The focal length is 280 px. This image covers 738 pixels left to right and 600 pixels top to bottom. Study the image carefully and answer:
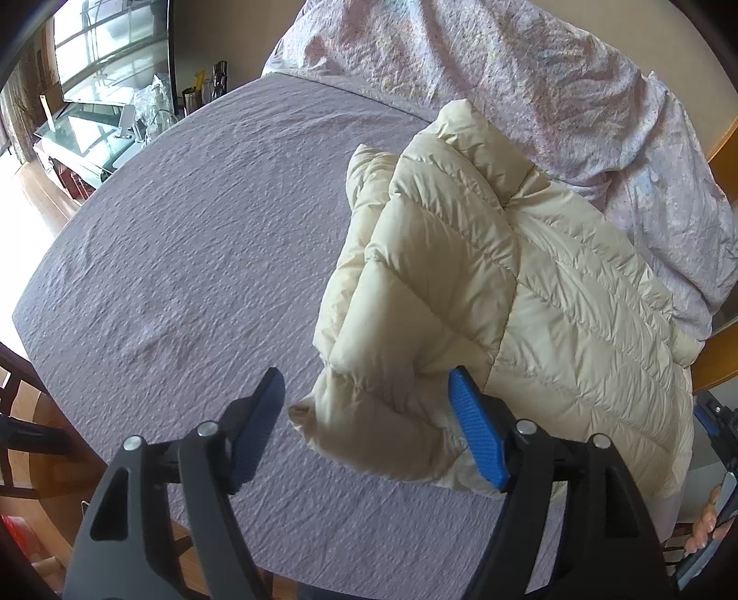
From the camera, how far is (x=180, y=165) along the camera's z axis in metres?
0.196

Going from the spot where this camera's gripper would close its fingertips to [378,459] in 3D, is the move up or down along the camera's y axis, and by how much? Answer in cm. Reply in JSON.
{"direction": "down", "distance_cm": 3.6}

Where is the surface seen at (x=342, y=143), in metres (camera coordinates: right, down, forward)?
(-0.026, -0.161, 0.257)

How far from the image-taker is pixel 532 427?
0.069 m

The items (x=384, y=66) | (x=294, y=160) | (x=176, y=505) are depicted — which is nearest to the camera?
(x=176, y=505)

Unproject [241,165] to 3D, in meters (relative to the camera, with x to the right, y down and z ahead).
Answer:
(-0.111, -0.119, 0.211)

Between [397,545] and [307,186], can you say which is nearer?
[397,545]

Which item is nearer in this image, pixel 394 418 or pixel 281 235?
pixel 394 418

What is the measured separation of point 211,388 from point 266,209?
13.4 cm

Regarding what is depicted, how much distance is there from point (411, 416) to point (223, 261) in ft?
0.491

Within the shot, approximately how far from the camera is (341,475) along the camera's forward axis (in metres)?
0.138

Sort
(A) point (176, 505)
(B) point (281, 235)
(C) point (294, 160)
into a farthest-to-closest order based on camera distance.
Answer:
1. (C) point (294, 160)
2. (B) point (281, 235)
3. (A) point (176, 505)

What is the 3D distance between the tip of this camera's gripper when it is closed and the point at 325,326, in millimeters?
31

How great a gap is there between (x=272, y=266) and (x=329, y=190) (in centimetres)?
8.6

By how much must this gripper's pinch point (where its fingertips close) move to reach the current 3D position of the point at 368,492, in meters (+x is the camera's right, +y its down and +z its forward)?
(0.001, 0.075, 0.007)

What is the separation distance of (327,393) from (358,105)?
34.8 cm

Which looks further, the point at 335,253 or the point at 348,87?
the point at 348,87

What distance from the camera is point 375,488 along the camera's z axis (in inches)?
5.48

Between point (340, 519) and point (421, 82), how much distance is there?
0.473 metres

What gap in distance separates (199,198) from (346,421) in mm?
196

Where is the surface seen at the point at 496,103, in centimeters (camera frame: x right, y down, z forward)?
(17.9, -27.5, 29.4)

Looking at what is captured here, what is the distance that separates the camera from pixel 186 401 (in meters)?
0.132

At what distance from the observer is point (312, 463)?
138 millimetres

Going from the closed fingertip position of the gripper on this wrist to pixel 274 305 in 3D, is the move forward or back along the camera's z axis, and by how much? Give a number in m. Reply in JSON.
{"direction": "forward", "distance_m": 0.039}

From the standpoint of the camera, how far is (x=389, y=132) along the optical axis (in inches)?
11.32

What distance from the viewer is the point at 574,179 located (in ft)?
1.044

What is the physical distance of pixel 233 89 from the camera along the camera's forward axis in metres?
0.575
